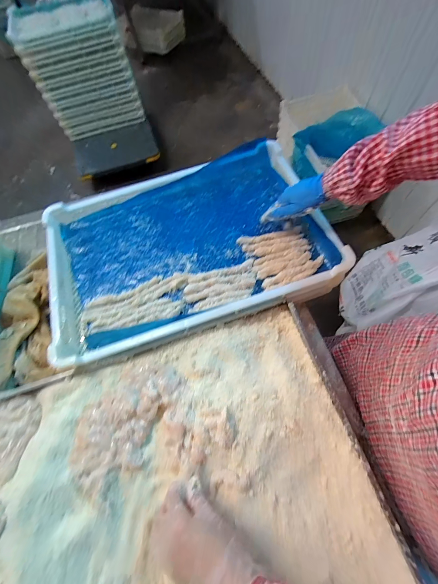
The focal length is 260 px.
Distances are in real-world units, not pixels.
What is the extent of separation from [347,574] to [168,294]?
482 millimetres

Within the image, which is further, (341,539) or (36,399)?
(36,399)

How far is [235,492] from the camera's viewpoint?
0.366 meters

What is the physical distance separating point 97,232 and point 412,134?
59.1 centimetres

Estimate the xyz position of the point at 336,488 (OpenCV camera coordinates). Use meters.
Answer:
(0.170, 0.284, 0.376)

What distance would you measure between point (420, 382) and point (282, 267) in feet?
0.949

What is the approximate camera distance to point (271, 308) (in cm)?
49.6

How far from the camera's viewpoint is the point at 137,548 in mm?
360

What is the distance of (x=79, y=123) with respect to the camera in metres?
1.864

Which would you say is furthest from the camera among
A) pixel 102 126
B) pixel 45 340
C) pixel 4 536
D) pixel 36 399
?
pixel 102 126

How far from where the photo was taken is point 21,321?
1.778 feet

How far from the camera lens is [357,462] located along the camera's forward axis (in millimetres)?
369

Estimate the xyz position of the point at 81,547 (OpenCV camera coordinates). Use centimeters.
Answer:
(-18.7, 34.7, 35.2)

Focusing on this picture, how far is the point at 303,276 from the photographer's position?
0.514 m

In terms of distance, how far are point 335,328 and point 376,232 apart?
25.74 inches

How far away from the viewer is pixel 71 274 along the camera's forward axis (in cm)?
54.4

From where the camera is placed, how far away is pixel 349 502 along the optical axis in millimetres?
367

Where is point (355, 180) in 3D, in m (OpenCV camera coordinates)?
(0.209, -0.172, 0.398)

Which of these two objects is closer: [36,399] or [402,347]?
[402,347]

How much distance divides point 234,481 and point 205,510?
6.3cm

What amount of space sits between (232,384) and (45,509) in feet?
1.033

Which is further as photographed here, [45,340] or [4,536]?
[45,340]

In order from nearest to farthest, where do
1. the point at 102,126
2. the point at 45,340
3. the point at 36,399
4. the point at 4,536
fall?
1. the point at 4,536
2. the point at 36,399
3. the point at 45,340
4. the point at 102,126
